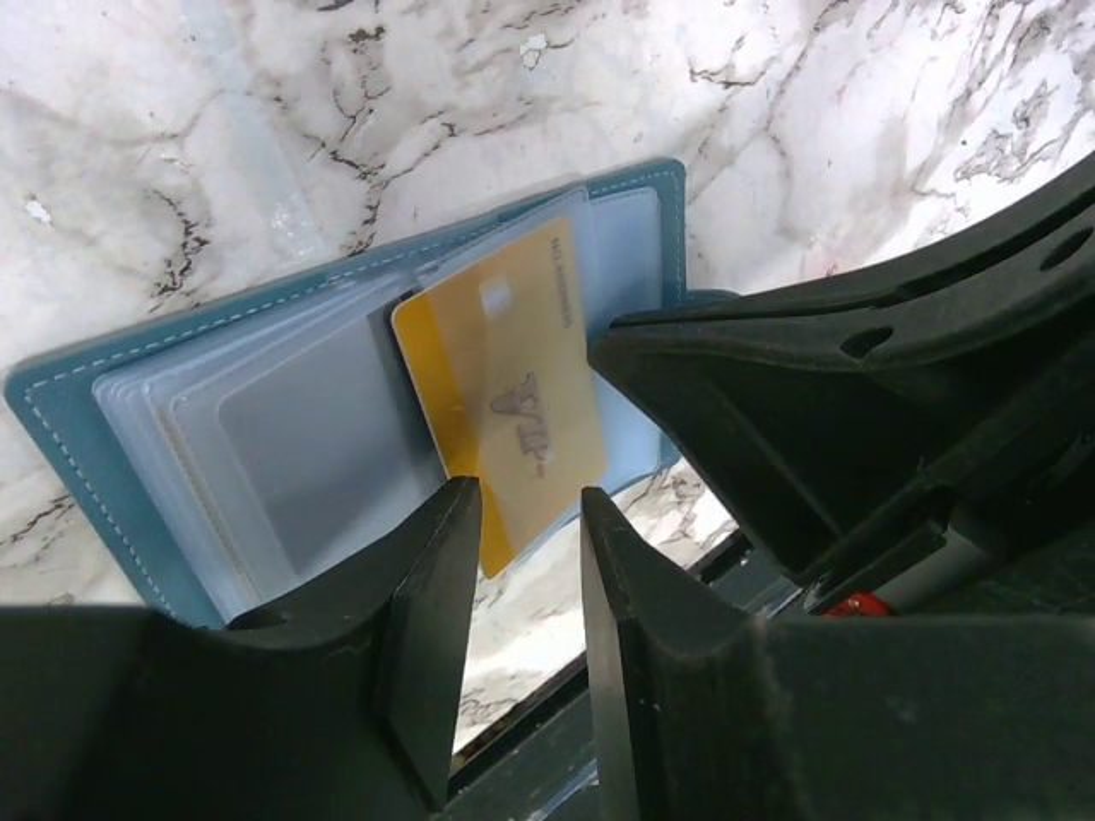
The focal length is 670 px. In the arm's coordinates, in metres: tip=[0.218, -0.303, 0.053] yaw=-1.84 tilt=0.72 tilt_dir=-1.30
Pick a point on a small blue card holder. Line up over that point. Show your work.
Small blue card holder: pixel (47, 392)
Spot straight below the gripper: (467, 454)
Gap right in the picture ≈ -0.076 m
Gap up in the picture ≈ 0.037 m
Picture right, in the arm's axes = (cos(yaw), sin(yaw)) = (cos(-1.84), sin(-1.84)) = (-0.266, -0.964)
Picture up, in the arm's axes = (-sin(yaw), cos(yaw)) = (0.964, -0.266)
Move = gap right · picture right + gap up · picture up = -0.076 · (-0.266, -0.964) + 0.037 · (0.964, -0.266) = (0.056, 0.063) m
Target = tip + move = (0.218, -0.303) + (0.056, 0.063) = (0.274, -0.240) m
Length of the move = √(0.056² + 0.063²) = 0.084 m
Lined up to begin with (within 0.02 m)? 0.084 ≥ 0.02, so no
